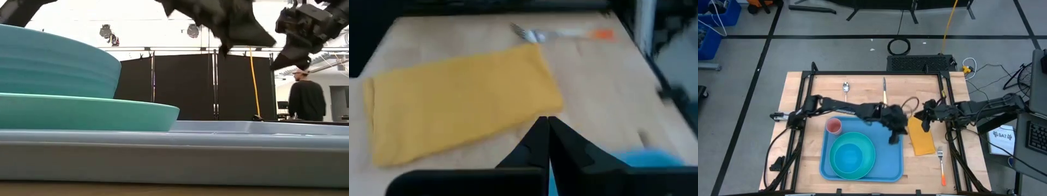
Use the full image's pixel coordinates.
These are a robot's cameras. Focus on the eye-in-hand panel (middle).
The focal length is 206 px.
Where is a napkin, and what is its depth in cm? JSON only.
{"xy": [455, 106], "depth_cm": 23.7}
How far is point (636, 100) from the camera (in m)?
0.293
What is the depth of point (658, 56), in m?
0.352
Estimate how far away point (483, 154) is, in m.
0.217
